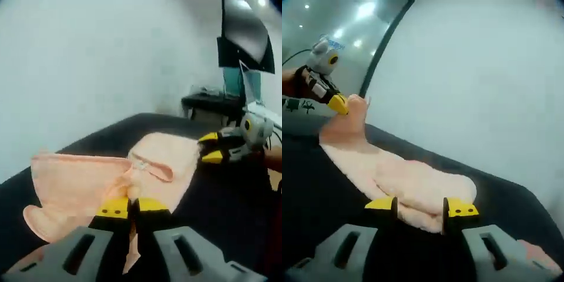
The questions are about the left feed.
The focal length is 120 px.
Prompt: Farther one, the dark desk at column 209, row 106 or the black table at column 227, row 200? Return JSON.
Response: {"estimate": "dark desk"}

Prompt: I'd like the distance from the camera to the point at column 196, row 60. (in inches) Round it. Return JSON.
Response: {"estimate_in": 53}

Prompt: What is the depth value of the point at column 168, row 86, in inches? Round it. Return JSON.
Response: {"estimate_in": 38}

